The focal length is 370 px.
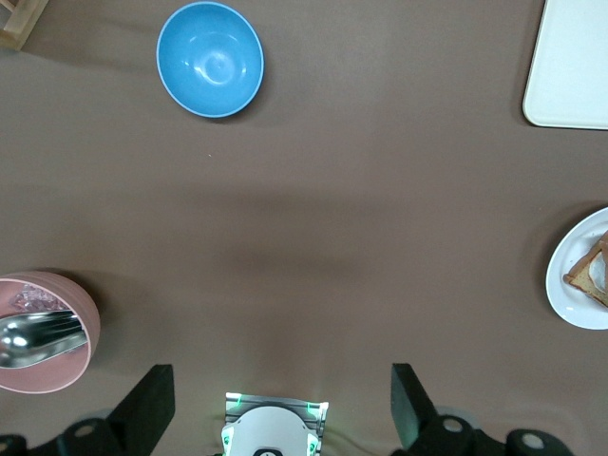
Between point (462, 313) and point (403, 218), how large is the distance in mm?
209

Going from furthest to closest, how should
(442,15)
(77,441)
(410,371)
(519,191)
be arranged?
1. (519,191)
2. (442,15)
3. (410,371)
4. (77,441)

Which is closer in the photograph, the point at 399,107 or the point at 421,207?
the point at 399,107

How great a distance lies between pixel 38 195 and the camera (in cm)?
56.2

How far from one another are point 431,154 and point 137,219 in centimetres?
46.6

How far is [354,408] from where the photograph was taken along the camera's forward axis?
70.0 cm

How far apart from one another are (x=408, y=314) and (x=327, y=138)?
1.086 ft

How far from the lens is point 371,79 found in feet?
1.699

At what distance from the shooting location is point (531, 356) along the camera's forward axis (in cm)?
66.8

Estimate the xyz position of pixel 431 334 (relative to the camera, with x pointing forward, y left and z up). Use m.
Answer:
(0.650, -0.221, -0.182)

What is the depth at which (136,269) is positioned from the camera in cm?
60.2

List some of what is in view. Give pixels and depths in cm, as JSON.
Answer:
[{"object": "spoon", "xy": [37, 338], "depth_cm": 57.4}]

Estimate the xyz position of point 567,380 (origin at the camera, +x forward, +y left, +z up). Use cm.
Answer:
(68.6, -49.0, -27.9)

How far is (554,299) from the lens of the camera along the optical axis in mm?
606

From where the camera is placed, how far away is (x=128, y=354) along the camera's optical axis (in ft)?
2.145

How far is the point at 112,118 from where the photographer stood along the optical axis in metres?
0.528

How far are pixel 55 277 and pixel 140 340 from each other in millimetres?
174

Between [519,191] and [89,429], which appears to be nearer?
[89,429]
